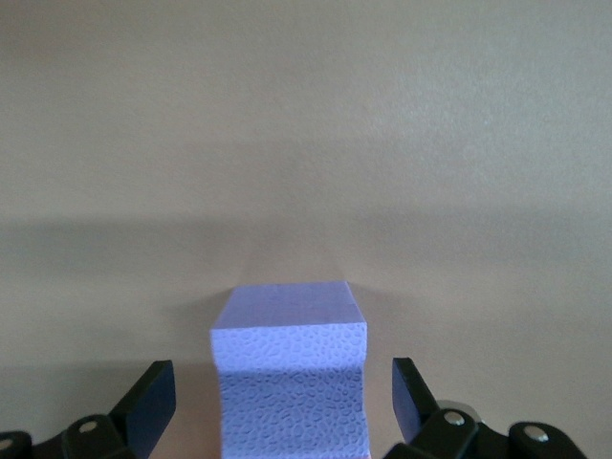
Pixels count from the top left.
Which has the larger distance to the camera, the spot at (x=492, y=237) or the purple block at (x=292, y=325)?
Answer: the spot at (x=492, y=237)
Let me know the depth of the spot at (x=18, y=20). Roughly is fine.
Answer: 7 in
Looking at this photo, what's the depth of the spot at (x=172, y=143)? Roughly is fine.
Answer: 7 in
